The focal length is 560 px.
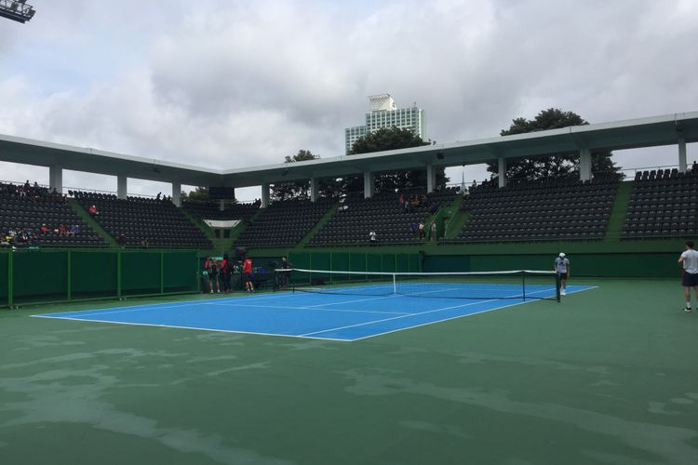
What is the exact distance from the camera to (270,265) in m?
28.0

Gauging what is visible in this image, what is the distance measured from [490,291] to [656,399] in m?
18.1

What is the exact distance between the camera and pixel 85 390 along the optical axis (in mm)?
6543

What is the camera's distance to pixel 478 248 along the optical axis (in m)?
36.8

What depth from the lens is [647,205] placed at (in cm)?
3503

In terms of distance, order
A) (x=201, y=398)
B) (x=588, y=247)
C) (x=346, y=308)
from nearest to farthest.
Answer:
(x=201, y=398), (x=346, y=308), (x=588, y=247)

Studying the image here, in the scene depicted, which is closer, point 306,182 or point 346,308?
point 346,308

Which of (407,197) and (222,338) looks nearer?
(222,338)

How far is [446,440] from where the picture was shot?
4.63m

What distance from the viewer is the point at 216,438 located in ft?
15.6

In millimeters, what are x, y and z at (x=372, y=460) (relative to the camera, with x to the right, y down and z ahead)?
(180, 1729, 4215)

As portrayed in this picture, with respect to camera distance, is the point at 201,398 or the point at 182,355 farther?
the point at 182,355

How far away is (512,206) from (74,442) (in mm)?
38024

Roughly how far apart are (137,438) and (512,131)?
5566 centimetres

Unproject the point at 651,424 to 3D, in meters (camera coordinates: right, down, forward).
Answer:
(2.70, 1.72, 4.97)

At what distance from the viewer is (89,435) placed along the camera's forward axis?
4887 millimetres

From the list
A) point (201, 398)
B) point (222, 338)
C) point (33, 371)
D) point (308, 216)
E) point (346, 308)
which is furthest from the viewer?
point (308, 216)

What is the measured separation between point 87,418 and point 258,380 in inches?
80.9

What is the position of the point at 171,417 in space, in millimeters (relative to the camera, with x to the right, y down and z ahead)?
(-1718, 1791, 5398)

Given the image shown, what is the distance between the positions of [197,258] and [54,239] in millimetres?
14000

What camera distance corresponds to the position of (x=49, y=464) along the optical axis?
4.18 meters

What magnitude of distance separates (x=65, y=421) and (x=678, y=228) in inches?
1352

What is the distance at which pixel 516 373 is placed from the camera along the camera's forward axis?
716cm
